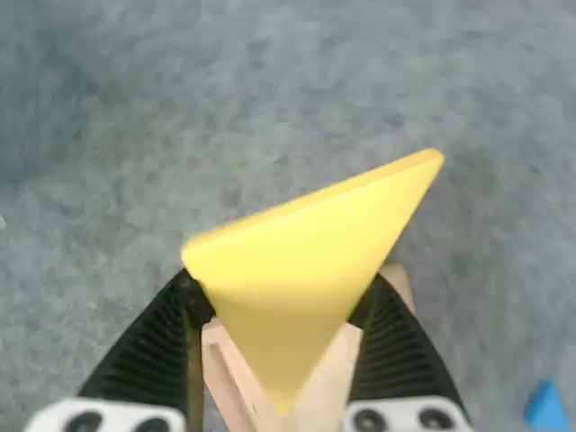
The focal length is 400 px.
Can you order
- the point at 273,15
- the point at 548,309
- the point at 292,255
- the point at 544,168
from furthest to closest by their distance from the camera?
1. the point at 548,309
2. the point at 544,168
3. the point at 273,15
4. the point at 292,255

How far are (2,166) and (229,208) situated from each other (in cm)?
10.4

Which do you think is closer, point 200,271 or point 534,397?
point 200,271

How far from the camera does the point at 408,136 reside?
0.201 m

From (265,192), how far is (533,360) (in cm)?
20.3

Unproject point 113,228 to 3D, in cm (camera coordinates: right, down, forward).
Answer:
(-9.1, 0.6, 20.2)

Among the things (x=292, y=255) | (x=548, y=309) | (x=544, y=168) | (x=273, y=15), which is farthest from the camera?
(x=548, y=309)

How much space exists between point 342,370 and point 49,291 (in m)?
0.166

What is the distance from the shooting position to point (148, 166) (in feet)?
0.633

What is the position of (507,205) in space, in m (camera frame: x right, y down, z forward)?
(0.113, -0.006, 0.220)

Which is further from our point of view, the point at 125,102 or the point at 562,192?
the point at 562,192

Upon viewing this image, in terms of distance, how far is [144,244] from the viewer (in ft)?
0.676

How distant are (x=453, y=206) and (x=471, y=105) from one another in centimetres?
5.2

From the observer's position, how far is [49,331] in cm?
21.7

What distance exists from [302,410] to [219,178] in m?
0.151

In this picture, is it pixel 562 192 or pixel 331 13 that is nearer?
pixel 331 13

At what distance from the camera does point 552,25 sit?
191 millimetres

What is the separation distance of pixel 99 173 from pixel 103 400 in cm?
14.1

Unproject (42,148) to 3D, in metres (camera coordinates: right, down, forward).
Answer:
(-0.116, -0.031, 0.185)

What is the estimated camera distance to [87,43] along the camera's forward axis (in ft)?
0.564

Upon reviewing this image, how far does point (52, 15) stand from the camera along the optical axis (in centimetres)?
16.7

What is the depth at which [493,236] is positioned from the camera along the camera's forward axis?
0.225 m

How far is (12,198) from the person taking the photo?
7.54 inches
